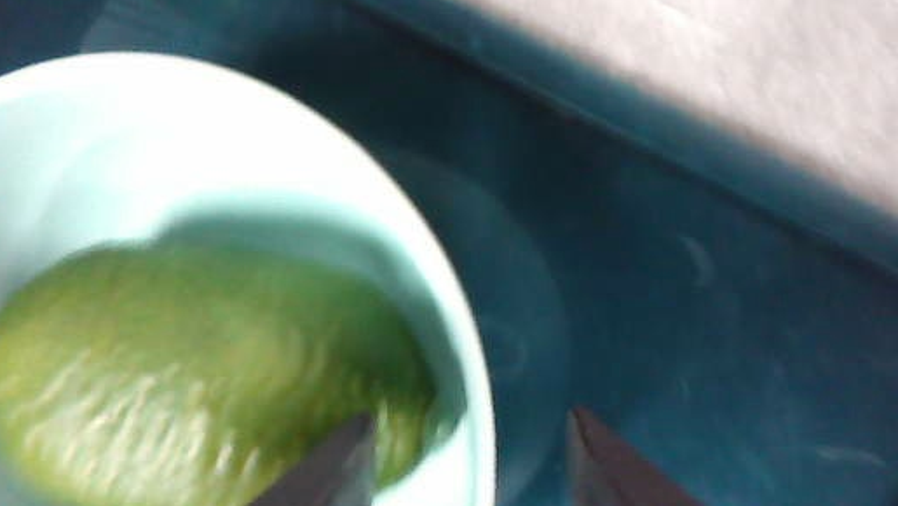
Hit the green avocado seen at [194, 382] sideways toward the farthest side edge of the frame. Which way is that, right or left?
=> right
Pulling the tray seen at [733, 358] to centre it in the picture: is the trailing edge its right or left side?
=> right
